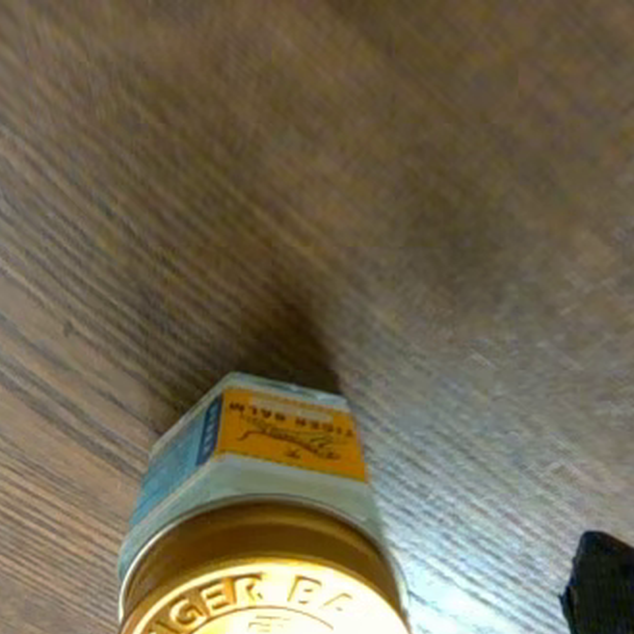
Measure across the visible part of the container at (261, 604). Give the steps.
True size: about 3.5 cm
Opposite edges: (130, 533), (380, 533)
Apparent size = 380 - 130 = 250 px
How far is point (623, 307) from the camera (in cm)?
11.8
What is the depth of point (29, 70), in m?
0.102
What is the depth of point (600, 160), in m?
0.108
